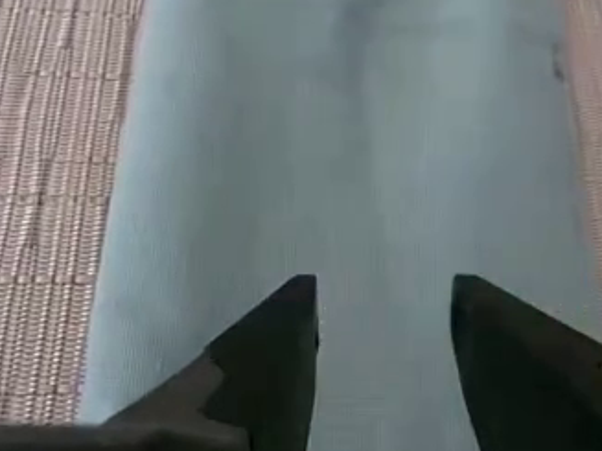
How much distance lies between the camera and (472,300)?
0.307ft

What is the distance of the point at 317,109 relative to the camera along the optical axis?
0.17m

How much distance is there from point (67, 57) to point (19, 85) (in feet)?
0.05

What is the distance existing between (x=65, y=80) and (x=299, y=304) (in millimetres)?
118

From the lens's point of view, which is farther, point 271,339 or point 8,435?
point 271,339

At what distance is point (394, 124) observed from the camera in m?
0.17

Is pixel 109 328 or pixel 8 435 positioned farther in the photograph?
pixel 109 328

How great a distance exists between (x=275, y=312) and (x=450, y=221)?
0.293ft

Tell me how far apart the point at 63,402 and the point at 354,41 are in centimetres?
12.7

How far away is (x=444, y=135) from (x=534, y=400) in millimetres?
112

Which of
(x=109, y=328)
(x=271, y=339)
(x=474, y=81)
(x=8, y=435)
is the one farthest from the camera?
(x=474, y=81)

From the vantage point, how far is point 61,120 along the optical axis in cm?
16.8

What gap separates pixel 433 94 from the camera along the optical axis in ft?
0.58

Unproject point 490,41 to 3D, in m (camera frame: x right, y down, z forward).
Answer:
(0.061, -0.059, 0.185)

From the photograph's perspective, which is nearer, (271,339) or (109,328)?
(271,339)

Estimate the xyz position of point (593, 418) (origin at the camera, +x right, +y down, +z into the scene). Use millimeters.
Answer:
(30, 20, 60)

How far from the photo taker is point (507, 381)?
0.264ft

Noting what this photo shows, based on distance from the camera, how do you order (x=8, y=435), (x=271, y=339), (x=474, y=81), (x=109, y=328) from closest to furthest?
(x=8, y=435) < (x=271, y=339) < (x=109, y=328) < (x=474, y=81)

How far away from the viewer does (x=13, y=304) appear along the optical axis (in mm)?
150

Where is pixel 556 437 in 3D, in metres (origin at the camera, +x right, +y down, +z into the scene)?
(0.029, 0.024, 0.067)

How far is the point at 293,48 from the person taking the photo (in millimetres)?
174

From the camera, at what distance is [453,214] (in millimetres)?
165

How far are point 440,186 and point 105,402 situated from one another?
102 mm
